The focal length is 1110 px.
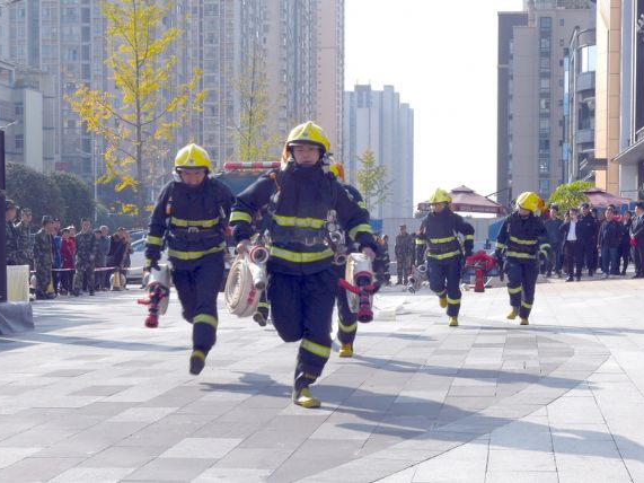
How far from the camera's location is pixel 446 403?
7.77 m

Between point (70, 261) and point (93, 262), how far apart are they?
2.17 ft

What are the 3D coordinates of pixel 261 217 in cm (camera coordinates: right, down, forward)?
(-48, -19, 872)

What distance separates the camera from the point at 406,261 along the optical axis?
3402cm

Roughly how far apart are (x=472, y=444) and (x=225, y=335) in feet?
24.4

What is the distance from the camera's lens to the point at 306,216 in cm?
809

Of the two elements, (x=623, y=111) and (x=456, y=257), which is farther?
(x=623, y=111)

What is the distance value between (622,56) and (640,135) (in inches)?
294

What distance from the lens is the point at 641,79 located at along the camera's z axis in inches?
1936

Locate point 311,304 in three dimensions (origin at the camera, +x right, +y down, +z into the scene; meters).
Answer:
(-0.07, 0.45, 7.89)

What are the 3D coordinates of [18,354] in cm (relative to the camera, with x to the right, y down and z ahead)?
(-306, 114, 1117)

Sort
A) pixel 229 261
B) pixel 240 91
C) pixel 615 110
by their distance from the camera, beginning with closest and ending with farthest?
pixel 229 261, pixel 240 91, pixel 615 110

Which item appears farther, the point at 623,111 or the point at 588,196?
the point at 623,111

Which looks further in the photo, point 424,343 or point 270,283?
point 424,343

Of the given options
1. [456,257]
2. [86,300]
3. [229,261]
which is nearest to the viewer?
[229,261]

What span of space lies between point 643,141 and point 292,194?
36.8 meters

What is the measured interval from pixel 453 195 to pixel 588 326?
2322cm

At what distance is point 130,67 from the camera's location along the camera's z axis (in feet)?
123

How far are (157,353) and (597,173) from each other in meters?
59.6

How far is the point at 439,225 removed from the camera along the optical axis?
1476 cm

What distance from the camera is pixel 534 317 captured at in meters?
16.9

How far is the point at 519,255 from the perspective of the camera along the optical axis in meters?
15.0

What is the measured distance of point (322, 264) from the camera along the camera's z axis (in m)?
7.96
